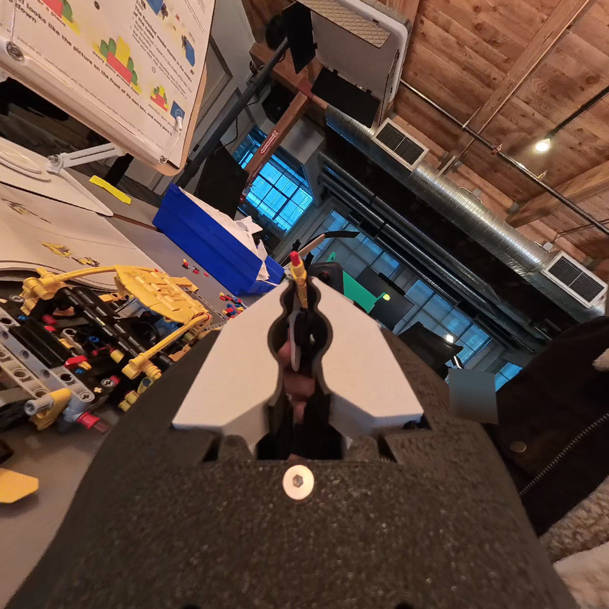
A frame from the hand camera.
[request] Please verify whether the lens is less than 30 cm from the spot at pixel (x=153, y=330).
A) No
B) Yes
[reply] B
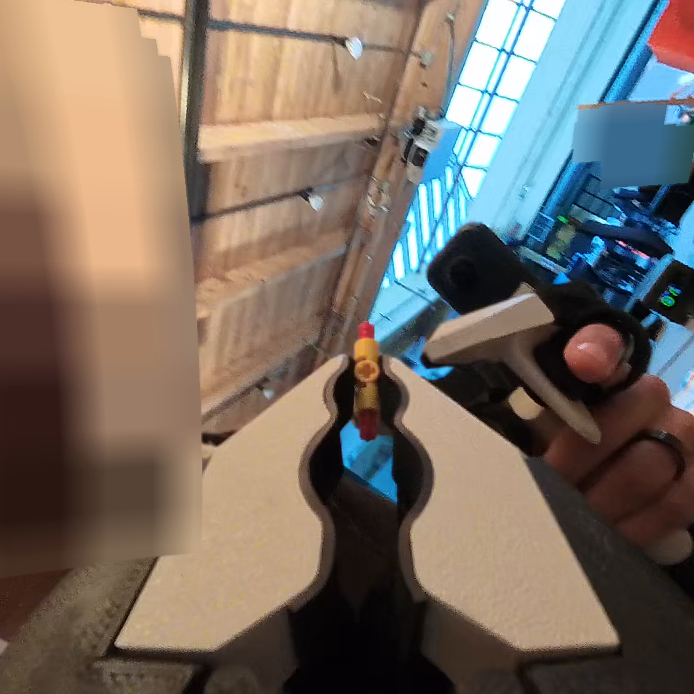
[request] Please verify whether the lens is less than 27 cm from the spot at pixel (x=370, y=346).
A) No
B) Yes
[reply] B
